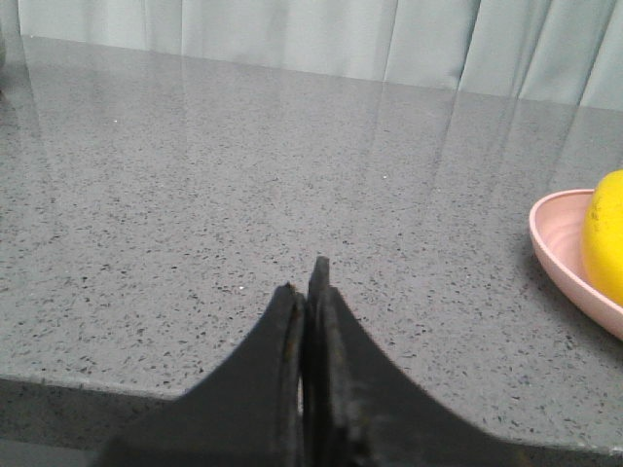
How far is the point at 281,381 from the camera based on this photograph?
0.248 ft

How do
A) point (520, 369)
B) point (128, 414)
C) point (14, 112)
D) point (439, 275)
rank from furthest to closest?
point (14, 112) → point (439, 275) → point (520, 369) → point (128, 414)

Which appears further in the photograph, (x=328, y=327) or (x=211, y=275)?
(x=211, y=275)

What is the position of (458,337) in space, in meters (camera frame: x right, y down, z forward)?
(0.070, 0.060, 0.228)

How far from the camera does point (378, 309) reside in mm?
240

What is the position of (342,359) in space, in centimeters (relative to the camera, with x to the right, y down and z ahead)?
(0.5, 2.5, 8.2)

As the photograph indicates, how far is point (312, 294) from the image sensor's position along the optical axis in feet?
0.397

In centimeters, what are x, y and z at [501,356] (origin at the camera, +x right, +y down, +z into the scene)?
(8.6, 6.6, 21.9)

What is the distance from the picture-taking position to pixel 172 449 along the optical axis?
2.13 inches

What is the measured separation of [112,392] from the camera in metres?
0.180

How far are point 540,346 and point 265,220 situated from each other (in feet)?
0.562

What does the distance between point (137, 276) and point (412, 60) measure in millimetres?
602

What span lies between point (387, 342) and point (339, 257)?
0.234 ft

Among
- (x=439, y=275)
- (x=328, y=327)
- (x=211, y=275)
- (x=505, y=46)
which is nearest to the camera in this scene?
(x=328, y=327)

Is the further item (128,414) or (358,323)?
(128,414)

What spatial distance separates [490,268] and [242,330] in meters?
0.156

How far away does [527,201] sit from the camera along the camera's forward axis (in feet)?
1.252

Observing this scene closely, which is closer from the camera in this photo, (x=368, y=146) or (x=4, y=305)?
(x=4, y=305)

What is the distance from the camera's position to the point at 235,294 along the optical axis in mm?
239

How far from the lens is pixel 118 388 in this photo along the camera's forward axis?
0.182 meters

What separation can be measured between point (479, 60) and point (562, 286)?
55.3 cm

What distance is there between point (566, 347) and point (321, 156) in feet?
0.832

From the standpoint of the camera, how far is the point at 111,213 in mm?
297
